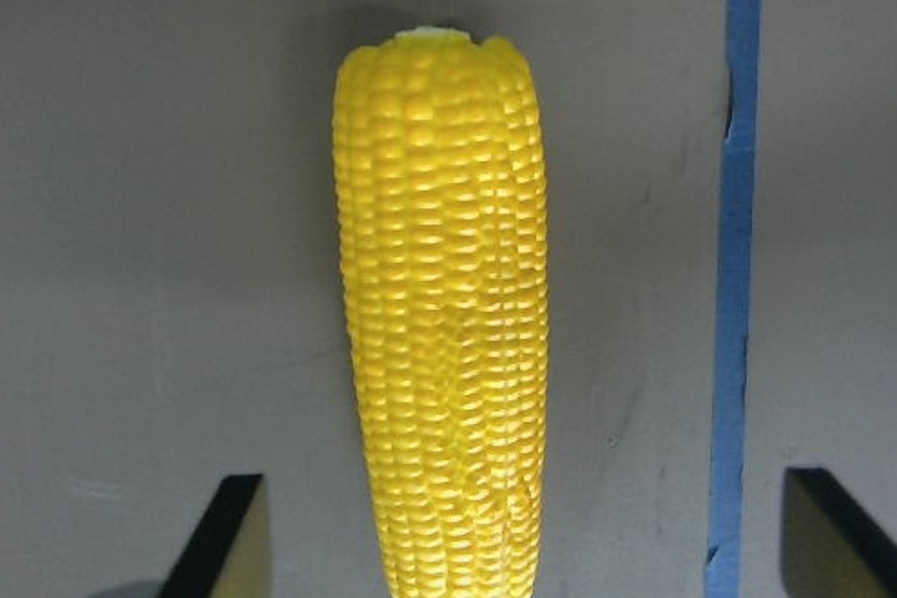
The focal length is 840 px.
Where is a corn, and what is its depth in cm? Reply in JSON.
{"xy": [437, 118], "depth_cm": 18.5}
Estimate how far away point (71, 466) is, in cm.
23.3
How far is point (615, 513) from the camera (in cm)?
24.8
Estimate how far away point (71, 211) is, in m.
0.224
